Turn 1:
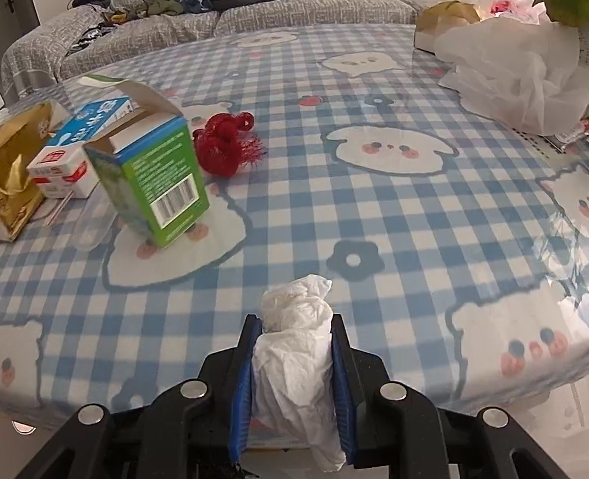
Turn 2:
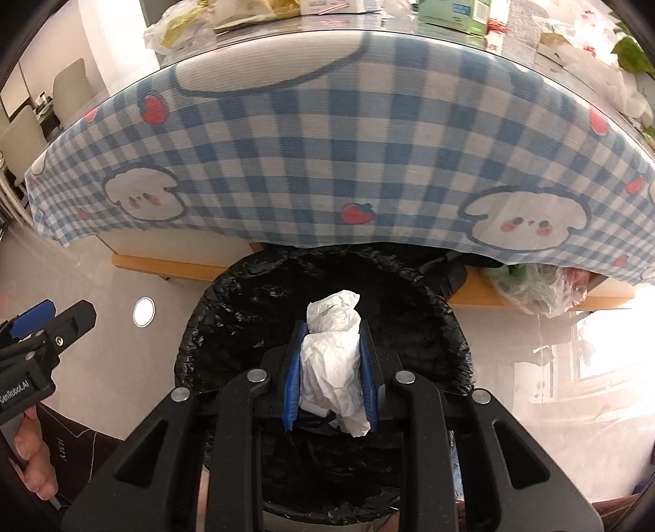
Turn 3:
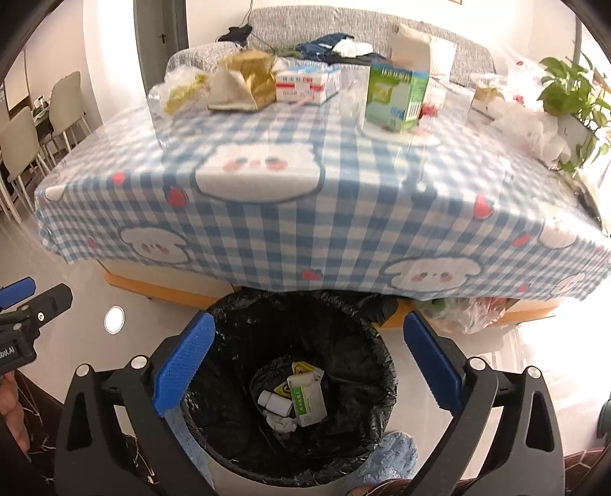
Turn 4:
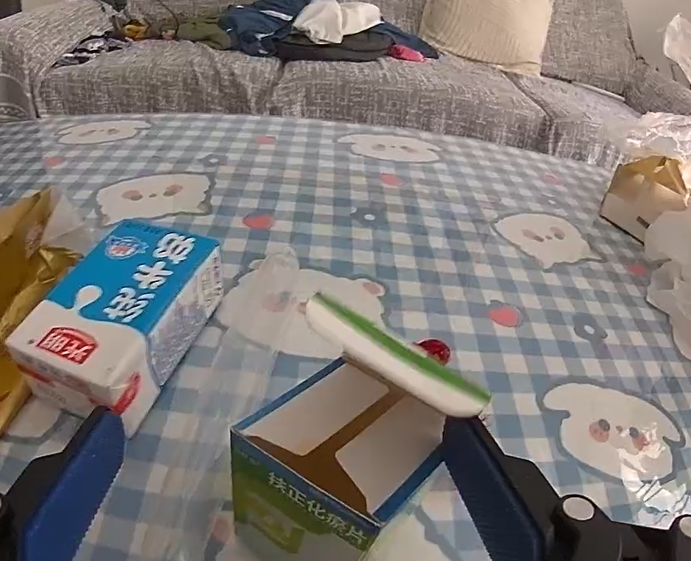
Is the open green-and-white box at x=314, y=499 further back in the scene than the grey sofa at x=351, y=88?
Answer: No.
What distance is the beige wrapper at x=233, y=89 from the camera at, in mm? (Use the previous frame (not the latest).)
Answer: 226
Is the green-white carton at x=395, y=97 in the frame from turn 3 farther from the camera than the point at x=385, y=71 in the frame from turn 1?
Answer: No.
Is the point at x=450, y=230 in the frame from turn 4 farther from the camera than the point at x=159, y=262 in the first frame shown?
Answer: Yes.
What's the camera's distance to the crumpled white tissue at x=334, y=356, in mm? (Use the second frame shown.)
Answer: 93
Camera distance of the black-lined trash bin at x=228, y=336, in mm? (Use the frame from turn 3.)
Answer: 322
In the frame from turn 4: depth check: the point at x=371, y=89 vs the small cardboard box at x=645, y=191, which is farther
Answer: point at x=371, y=89
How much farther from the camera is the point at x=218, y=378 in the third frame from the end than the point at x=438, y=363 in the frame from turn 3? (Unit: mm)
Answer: 175
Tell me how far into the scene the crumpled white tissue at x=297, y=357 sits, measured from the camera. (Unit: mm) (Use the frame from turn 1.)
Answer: 96
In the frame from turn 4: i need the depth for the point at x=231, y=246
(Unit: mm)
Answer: 307
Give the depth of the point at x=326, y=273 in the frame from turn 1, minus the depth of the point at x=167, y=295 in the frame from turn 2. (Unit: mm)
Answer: -349
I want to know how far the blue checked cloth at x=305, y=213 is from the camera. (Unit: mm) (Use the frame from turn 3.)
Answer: 186
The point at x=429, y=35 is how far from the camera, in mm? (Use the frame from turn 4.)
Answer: 1332
